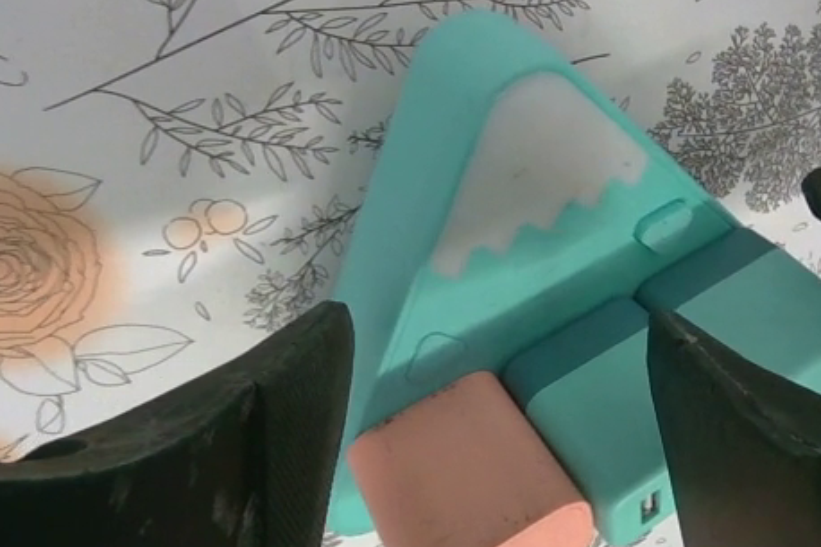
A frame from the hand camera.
(1) Distance of the salmon plug at <472, 508> from the lens?
(a) 10.2 centimeters
(b) 14.6 centimeters
Solution: b
(2) Lateral shift needed to align the end effector with the salmon plug at <472, 508>, in cm?
Solution: left by 0.5 centimeters
